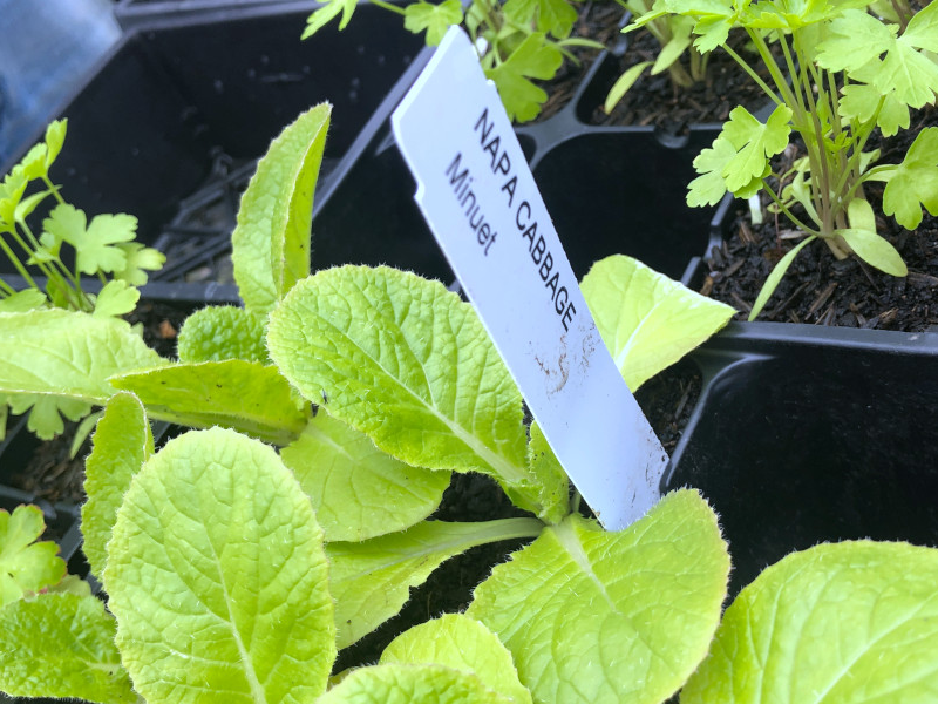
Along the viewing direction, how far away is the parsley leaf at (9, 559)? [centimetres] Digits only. 23.9
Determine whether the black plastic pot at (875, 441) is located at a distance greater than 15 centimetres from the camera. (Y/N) Y
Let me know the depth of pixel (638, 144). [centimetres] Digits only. 29.7
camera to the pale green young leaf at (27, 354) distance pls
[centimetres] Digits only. 23.5
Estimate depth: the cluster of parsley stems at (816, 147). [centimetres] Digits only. 22.6
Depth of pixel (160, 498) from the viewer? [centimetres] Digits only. 18.5
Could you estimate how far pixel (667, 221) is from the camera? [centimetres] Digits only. 31.3
